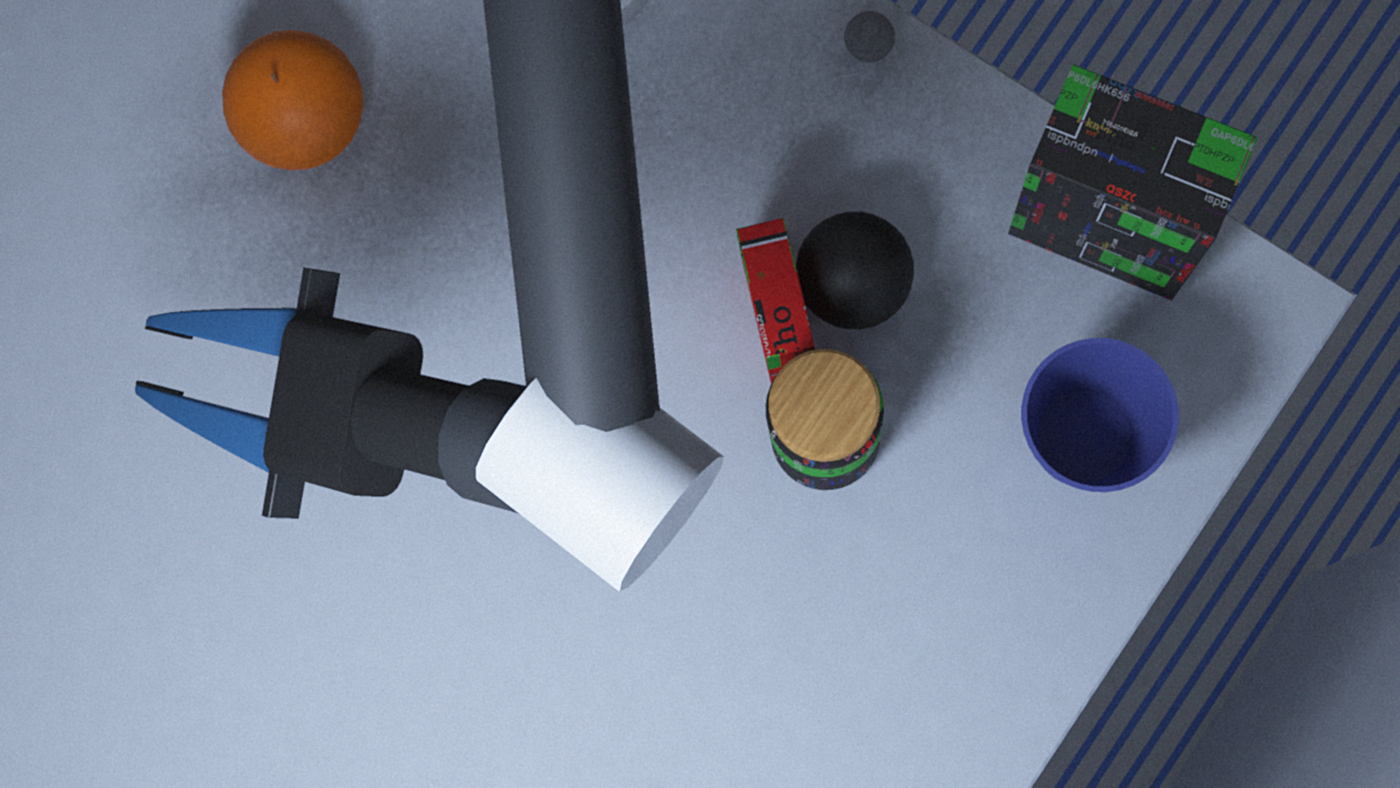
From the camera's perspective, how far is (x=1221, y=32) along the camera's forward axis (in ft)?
7.086

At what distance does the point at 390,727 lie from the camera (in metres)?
1.248

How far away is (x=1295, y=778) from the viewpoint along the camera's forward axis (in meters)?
1.513

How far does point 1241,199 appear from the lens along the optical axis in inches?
83.91

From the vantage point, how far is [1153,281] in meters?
1.236

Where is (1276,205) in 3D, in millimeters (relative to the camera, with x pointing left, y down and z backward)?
(-556, -182, -2128)

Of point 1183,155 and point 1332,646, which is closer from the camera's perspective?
point 1183,155

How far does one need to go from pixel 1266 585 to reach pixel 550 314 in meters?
1.325

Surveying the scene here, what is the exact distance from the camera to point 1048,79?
2.163 metres

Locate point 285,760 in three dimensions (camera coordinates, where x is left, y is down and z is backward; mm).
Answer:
(235, 207, -1249)

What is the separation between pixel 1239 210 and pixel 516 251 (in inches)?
53.72

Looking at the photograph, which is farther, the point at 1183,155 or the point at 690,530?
the point at 690,530

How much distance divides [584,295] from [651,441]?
6.7 centimetres

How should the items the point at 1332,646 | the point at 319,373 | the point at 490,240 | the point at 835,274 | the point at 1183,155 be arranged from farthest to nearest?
the point at 1332,646 > the point at 490,240 > the point at 835,274 > the point at 1183,155 > the point at 319,373

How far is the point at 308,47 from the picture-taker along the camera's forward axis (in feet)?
4.095

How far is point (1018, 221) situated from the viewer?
1236mm

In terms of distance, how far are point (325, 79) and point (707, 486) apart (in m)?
0.419
